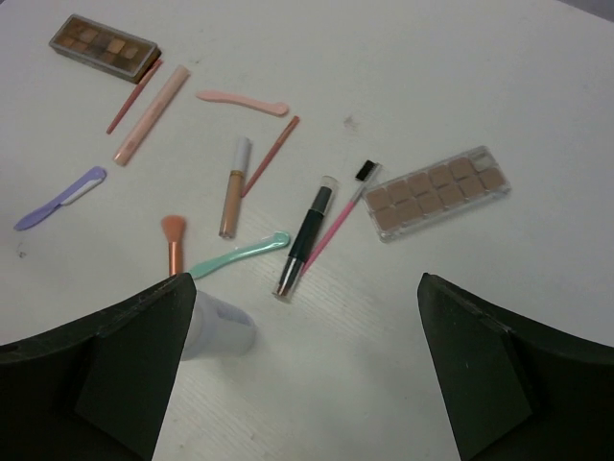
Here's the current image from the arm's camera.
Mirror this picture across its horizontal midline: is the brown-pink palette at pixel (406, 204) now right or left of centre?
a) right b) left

a

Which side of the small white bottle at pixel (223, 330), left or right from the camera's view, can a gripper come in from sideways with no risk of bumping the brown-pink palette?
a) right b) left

b

